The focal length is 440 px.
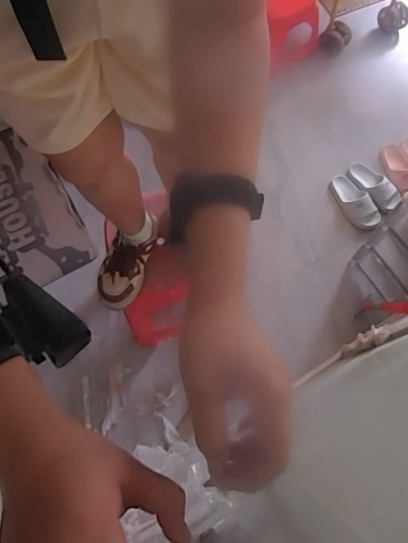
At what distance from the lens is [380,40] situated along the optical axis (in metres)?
1.945

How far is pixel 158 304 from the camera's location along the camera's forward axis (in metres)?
1.567

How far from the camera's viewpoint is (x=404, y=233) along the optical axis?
47.24 inches

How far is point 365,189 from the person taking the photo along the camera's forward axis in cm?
163.1

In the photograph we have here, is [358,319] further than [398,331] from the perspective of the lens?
Yes

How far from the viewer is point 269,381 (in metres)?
0.271

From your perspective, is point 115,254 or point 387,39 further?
point 387,39

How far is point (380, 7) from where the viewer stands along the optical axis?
192.0cm

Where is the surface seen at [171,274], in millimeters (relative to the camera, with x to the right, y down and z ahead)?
(-102, -2, 1568)

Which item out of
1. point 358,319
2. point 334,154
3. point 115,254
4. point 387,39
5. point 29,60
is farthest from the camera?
point 387,39

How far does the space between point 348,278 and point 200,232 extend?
1.422 metres

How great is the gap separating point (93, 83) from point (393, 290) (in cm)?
123.1

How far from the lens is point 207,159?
31.8cm

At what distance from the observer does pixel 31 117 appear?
0.573 metres

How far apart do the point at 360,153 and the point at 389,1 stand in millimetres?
825

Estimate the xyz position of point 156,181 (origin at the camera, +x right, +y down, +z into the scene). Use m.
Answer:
(-0.119, -0.251, 1.177)

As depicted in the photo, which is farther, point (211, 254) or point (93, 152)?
point (93, 152)

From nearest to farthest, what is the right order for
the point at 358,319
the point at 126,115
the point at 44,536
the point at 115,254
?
1. the point at 44,536
2. the point at 126,115
3. the point at 115,254
4. the point at 358,319

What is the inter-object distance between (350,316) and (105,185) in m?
1.079

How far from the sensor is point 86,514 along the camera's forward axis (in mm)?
253

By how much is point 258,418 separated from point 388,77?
217.0 centimetres

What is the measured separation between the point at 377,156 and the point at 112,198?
1295 mm

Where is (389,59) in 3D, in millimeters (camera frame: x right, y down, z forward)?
(931, -1064, 2005)
